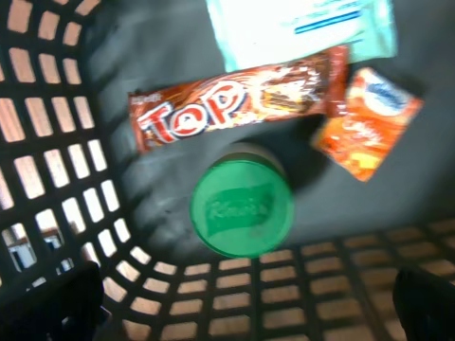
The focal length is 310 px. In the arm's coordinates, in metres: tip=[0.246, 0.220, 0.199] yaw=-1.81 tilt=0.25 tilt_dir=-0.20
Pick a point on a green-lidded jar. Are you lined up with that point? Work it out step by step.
Green-lidded jar: pixel (242, 202)
Going straight down, the gripper lands at: (245, 194)
Offset right in the picture ≈ -0.002 m
Offset up in the picture ≈ -0.006 m
Picture right, in the arm's axes = (cos(yaw), sin(yaw)) = (cos(-1.81), sin(-1.81)) = (-0.237, -0.972)
Picture up, in the arm's axes = (-sin(yaw), cos(yaw)) = (0.972, -0.237)
Move = offset right × picture right + offset up × picture up = -0.002 × (-0.237, -0.972) + (-0.006) × (0.972, -0.237) = (-0.005, 0.003) m
New position = tip + move = (0.246, 0.220) + (-0.005, 0.003) = (0.241, 0.223) m
Distance to move = √((-0.005)² + 0.003²) = 0.006 m
Lined up (within 0.02 m)? 0.006 < 0.02, so yes
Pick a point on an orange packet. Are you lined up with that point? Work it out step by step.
Orange packet: pixel (355, 138)
Going straight down, the gripper lands at: (245, 194)
Offset right in the picture ≈ 0.083 m
Offset up in the picture ≈ 0.030 m
Picture right, in the arm's axes = (cos(yaw), sin(yaw)) = (cos(-1.81), sin(-1.81)) = (-0.237, -0.972)
Picture up, in the arm's axes = (-sin(yaw), cos(yaw)) = (0.972, -0.237)
Move = offset right × picture right + offset up × picture up = 0.083 × (-0.237, -0.972) + 0.030 × (0.972, -0.237) = (0.009, -0.088) m
New position = tip + move = (0.246, 0.220) + (0.009, -0.088) = (0.255, 0.132) m
Distance to move = √(0.009² + (-0.088)²) = 0.088 m
Lined up (within 0.02 m)? 0.088 ≥ 0.02, so no
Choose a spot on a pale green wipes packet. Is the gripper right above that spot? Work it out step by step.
Pale green wipes packet: pixel (269, 31)
Going straight down, the gripper lands at: (245, 194)
Offset right in the picture ≈ 0.016 m
Offset up in the picture ≈ 0.108 m
Picture right, in the arm's axes = (cos(yaw), sin(yaw)) = (cos(-1.81), sin(-1.81)) = (-0.237, -0.972)
Picture up, in the arm's axes = (-sin(yaw), cos(yaw)) = (0.972, -0.237)
Move = offset right × picture right + offset up × picture up = 0.016 × (-0.237, -0.972) + 0.108 × (0.972, -0.237) = (0.101, -0.041) m
New position = tip + move = (0.246, 0.220) + (0.101, -0.041) = (0.347, 0.179) m
Distance to move = √(0.101² + (-0.041)²) = 0.109 m
Lined up (within 0.02 m)? 0.109 ≥ 0.02, so no
